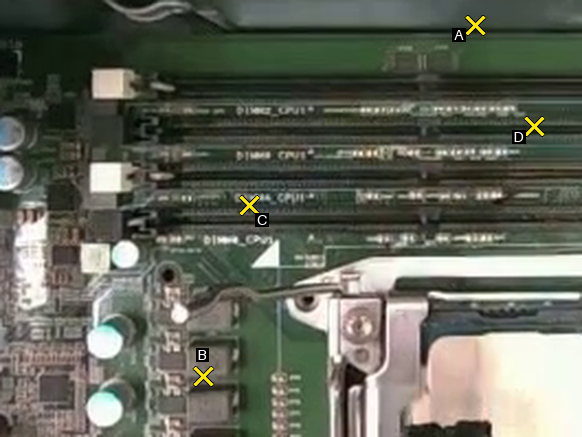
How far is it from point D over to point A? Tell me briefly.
Point D and point A are 2.9 cm apart.
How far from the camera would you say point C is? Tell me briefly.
The z-distance from the camera to point C is 21.0 cm.
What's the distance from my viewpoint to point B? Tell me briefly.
Along the camera's viewing axis, point B is 21.1 cm out.
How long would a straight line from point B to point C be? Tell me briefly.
Straight-line distance, point B to point C: 4.1 cm.
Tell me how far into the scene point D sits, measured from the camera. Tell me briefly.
Relative to the camera, point D sits at a depth of 20.2 cm.
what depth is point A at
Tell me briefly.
Point A appears at a camera distance of 19.3 cm.
